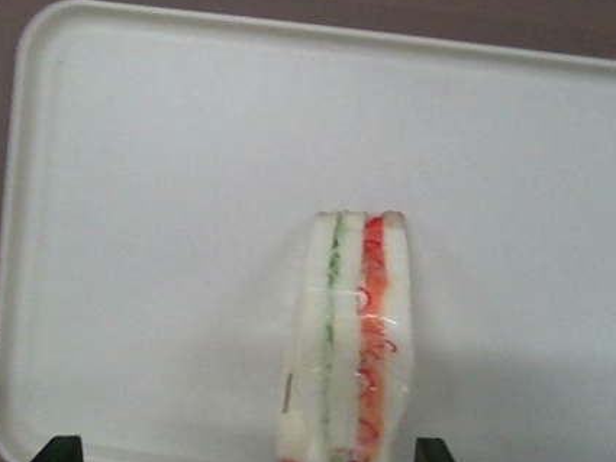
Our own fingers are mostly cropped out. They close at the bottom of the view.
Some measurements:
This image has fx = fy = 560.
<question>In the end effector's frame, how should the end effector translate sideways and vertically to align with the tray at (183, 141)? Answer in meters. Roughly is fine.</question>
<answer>Left: 0.05 meters / up: 0.10 meters</answer>
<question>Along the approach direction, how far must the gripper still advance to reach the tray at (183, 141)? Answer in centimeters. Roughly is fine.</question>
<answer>Approx. 17 centimeters</answer>
